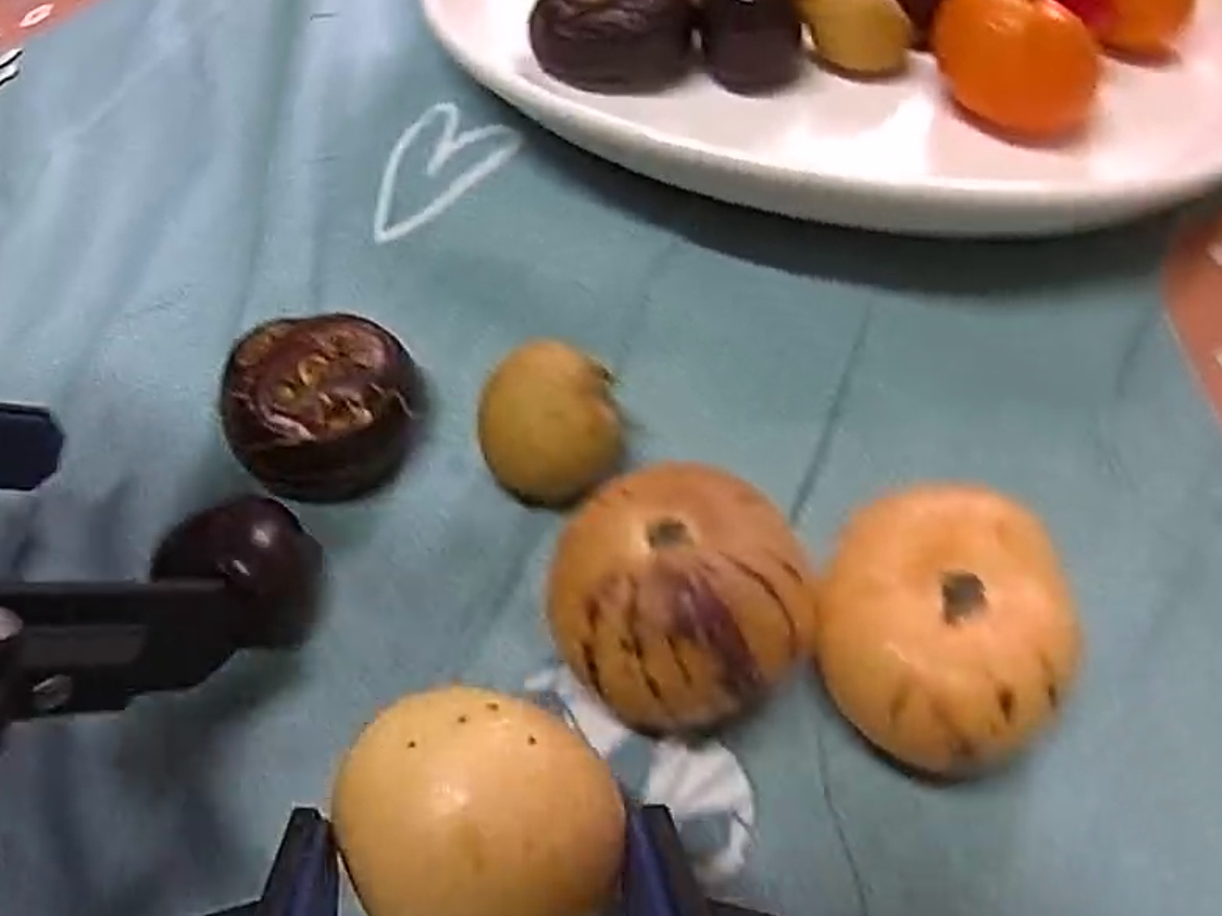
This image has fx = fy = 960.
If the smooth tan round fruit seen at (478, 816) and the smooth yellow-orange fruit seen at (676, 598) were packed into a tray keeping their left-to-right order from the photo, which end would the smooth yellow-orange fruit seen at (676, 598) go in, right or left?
right
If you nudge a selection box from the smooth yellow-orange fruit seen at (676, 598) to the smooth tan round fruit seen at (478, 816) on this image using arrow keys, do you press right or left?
left
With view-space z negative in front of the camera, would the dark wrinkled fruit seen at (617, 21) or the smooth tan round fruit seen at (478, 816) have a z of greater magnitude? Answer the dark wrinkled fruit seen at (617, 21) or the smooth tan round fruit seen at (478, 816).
the dark wrinkled fruit
